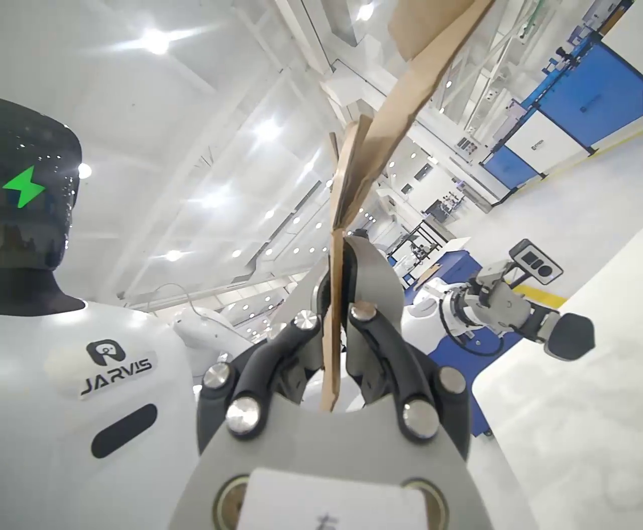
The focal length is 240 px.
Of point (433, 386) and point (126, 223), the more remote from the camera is point (126, 223).
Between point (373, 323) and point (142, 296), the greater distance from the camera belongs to point (142, 296).
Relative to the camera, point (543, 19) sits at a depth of 3.39 m.
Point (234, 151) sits 3.95 m from the camera.
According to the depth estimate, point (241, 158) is 4.13 m from the camera.
